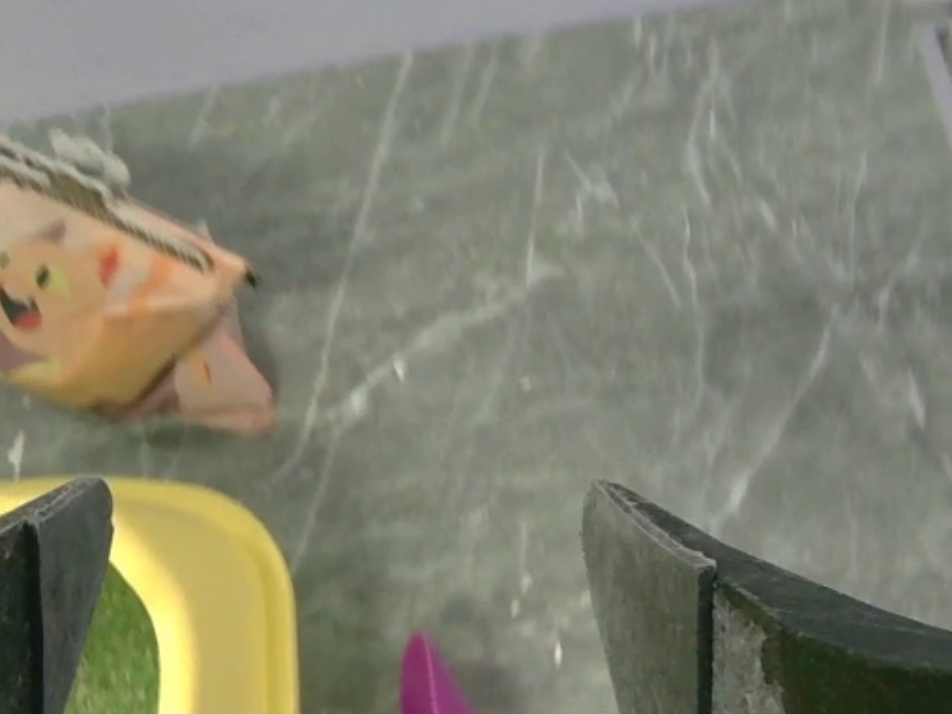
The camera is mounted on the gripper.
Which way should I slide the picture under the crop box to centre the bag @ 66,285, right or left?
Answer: right
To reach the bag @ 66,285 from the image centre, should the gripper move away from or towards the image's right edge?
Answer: away from
